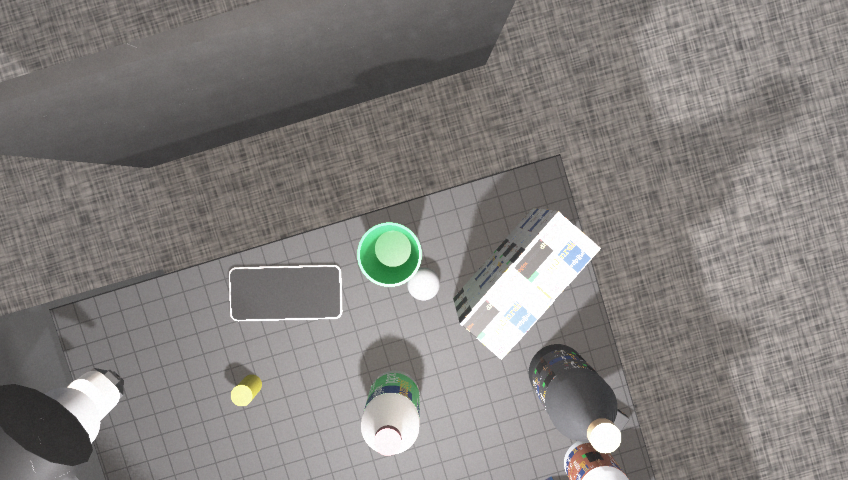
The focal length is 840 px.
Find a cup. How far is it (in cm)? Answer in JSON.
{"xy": [389, 254], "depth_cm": 110.3}
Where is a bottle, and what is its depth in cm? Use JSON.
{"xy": [391, 413], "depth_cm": 94.6}
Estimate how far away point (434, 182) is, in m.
1.735
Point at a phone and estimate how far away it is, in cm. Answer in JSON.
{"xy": [285, 292], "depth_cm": 110.2}
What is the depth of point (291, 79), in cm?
122.7
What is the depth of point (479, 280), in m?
1.016
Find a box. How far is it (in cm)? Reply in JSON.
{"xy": [522, 279], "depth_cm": 89.1}
